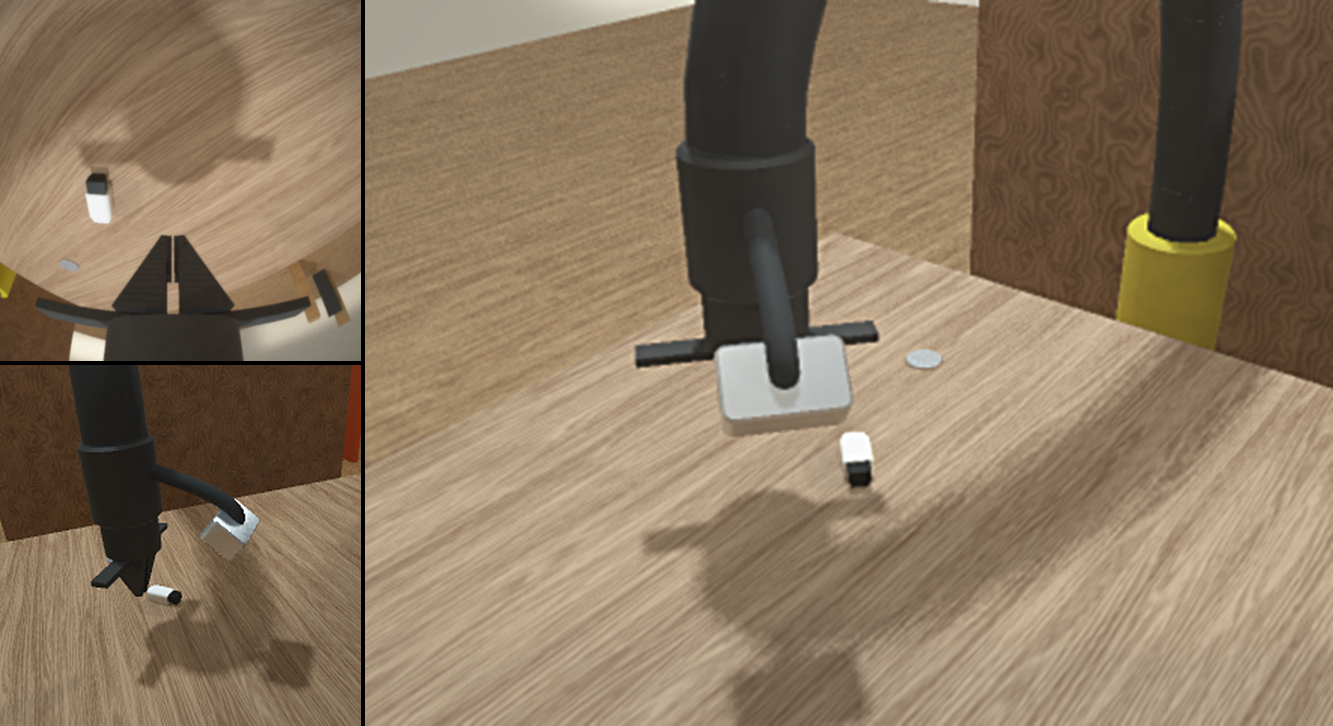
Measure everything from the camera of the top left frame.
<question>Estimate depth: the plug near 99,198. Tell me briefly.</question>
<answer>I'd estimate 13.4 cm.</answer>
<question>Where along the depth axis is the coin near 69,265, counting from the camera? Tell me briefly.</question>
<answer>20.3 cm, roughly.</answer>
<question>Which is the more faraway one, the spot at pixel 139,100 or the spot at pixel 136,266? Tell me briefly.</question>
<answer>The spot at pixel 136,266.</answer>
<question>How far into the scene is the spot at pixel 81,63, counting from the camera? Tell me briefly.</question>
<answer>It's 9.5 cm away.</answer>
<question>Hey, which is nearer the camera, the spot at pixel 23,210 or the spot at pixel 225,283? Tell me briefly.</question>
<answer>That would be the spot at pixel 23,210.</answer>
